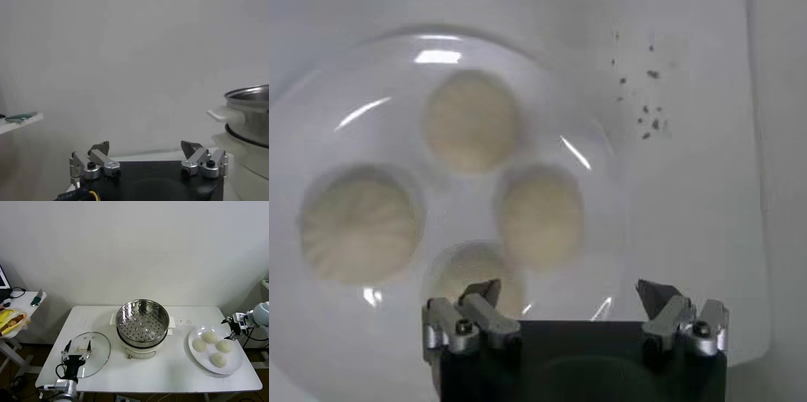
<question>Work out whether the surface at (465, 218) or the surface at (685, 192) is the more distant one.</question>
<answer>The surface at (685, 192)</answer>
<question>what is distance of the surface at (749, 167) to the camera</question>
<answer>43.3 centimetres</answer>
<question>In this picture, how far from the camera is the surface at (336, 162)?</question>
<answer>29.0 centimetres</answer>
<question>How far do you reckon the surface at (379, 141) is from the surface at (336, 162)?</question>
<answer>3.6 centimetres</answer>
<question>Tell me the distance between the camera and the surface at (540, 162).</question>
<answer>34.5 centimetres</answer>
